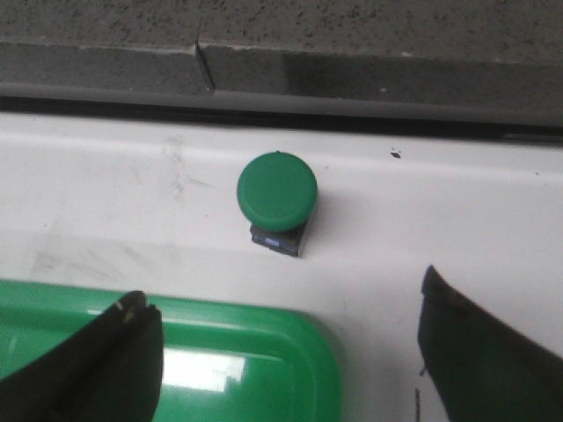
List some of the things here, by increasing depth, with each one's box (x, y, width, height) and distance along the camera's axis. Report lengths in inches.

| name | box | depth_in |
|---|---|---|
| green bottle cap | [238, 151, 80, 80] | 8.0 |
| small black box | [250, 222, 58, 35] | 9.4 |
| green plastic tray | [0, 281, 341, 141] | 9.7 |

